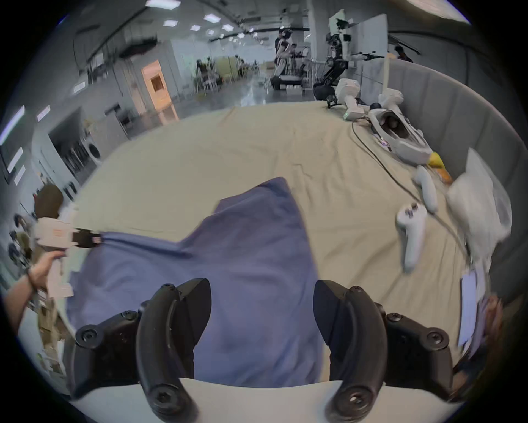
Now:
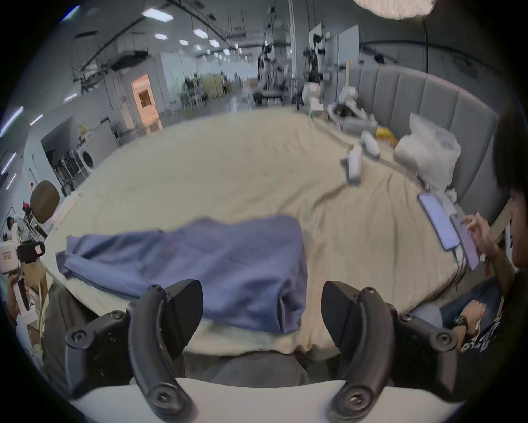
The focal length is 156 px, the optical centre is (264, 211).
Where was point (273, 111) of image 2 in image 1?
[298, 105]
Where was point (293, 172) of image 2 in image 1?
[336, 254]
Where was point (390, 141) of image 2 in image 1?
[441, 175]
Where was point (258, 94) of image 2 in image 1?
[275, 78]
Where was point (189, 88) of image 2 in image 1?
[202, 72]
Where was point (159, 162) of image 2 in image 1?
[151, 190]
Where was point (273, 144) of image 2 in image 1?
[305, 181]
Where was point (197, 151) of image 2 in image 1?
[195, 179]
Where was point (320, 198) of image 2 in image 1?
hidden
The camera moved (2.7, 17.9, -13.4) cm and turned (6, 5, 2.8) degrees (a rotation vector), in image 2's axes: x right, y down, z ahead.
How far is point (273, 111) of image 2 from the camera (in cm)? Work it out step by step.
In image 1: (298, 105)
Lens distortion: too large to triangulate
Depth ≈ 83.6 cm
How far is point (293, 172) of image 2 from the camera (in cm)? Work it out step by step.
In image 1: (336, 254)
Lens distortion: too large to triangulate
Depth ≈ 36.0 cm
